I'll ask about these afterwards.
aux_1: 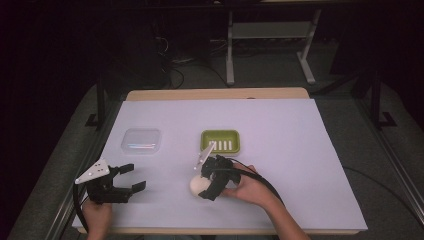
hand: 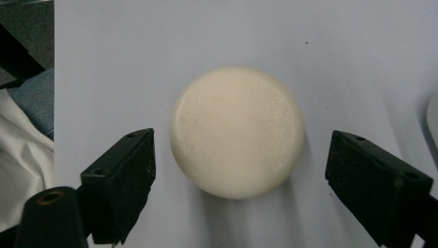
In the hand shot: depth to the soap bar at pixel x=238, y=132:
100 mm
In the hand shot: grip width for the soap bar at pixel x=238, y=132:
60 mm
